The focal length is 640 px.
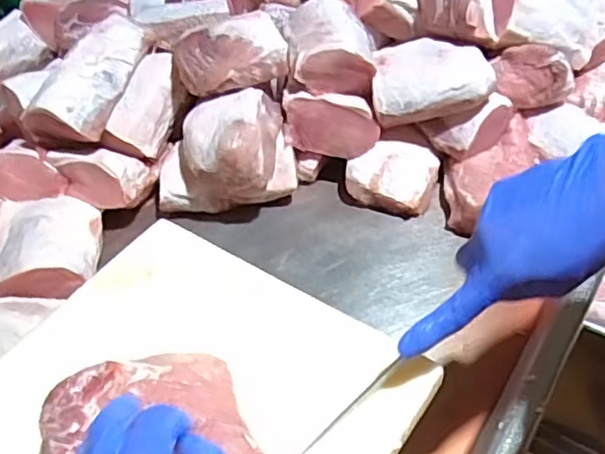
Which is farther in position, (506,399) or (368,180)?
(368,180)

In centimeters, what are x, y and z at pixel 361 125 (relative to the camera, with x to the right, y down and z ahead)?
(7.7, -13.1, 82.1)

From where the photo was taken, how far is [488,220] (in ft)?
1.392

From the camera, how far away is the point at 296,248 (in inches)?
32.35

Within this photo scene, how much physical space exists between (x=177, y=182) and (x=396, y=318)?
33.5 cm

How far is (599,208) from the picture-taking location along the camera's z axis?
0.377m

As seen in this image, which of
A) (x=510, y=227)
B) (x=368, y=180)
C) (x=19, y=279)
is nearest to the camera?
(x=510, y=227)

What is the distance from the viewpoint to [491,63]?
820 mm

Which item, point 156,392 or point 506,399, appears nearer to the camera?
point 156,392

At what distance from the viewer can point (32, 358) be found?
1.766ft

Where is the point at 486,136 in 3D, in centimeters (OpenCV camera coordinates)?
(24.1, -11.8, 81.8)

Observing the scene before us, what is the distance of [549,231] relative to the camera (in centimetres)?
39.2

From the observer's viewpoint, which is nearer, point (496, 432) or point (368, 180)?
point (496, 432)

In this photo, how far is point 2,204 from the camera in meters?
0.848

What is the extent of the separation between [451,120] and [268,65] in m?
0.247

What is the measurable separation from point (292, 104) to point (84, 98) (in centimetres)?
26.5

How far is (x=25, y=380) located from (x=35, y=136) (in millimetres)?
462

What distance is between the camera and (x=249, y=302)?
548 mm

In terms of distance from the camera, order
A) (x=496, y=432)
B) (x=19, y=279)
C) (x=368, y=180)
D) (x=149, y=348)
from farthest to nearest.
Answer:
(x=368, y=180) → (x=19, y=279) → (x=496, y=432) → (x=149, y=348)

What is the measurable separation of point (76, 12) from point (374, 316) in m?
0.740

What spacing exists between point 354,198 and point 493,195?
41.4 centimetres

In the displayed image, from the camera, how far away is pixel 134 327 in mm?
554

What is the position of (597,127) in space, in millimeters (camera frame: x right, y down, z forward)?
(393, -132, 824)
